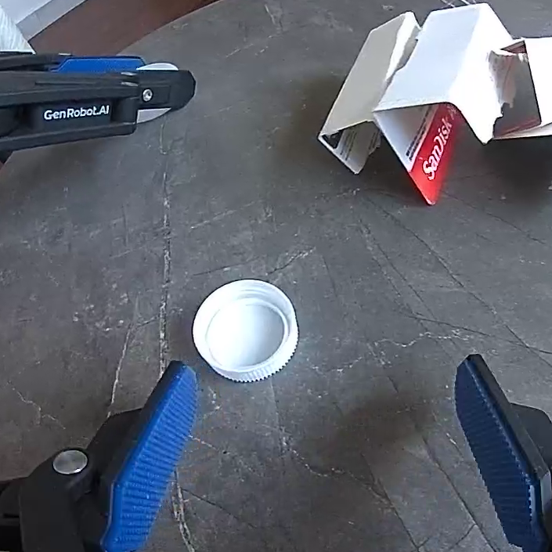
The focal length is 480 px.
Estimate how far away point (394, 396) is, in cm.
13.2
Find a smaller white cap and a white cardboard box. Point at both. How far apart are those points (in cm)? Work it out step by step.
Smaller white cap: at (245, 330), depth ≈ 14.8 cm
White cardboard box: at (414, 85), depth ≈ 14.9 cm
Offset in the image plane ≈ 9.5 cm
Depth offset = 14.9 - 14.8 = 0.1 cm
Distance = √(offset in the image plane² + depth offset²) = √(9.5² + 0.1²) = 9.5 cm
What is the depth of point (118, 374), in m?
0.143
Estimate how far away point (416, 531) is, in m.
0.107
